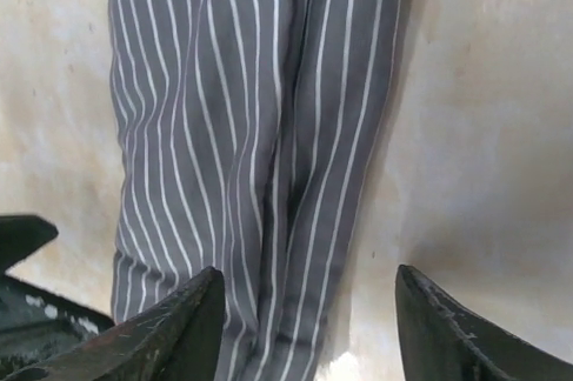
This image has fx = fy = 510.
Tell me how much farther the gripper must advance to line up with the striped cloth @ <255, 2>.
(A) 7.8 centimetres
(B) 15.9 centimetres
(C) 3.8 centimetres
C
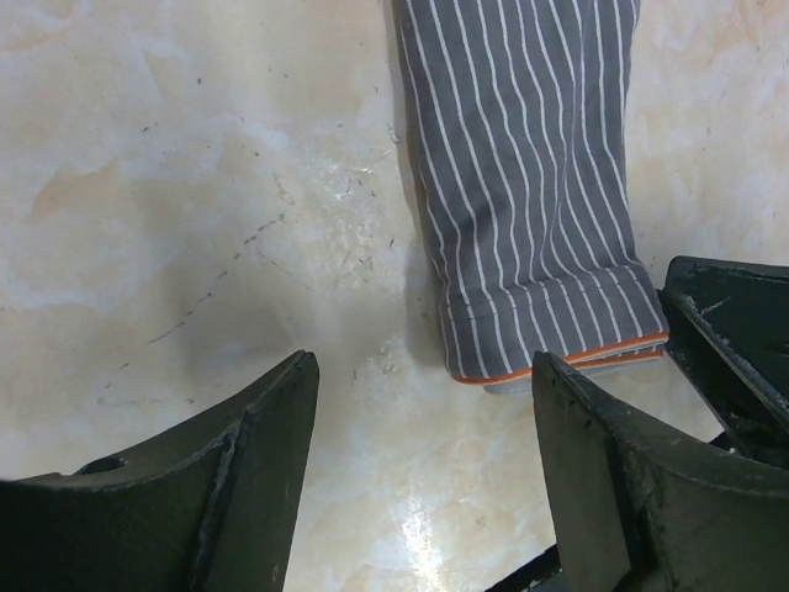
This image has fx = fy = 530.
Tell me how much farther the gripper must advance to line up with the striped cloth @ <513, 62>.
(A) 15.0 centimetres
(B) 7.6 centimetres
B
